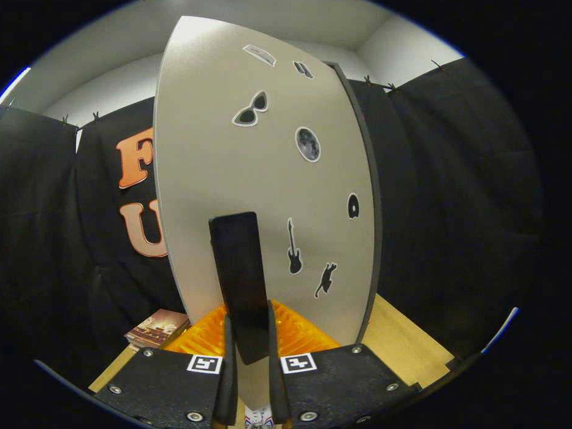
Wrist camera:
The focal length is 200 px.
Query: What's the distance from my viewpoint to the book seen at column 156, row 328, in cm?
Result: About 45.6 centimetres
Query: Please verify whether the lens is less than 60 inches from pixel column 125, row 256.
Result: Yes
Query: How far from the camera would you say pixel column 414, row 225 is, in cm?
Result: About 87.2 centimetres
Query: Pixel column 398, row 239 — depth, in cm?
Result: About 87.9 centimetres
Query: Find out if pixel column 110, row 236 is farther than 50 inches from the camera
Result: No
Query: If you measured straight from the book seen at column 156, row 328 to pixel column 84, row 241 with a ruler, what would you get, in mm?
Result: About 615 millimetres
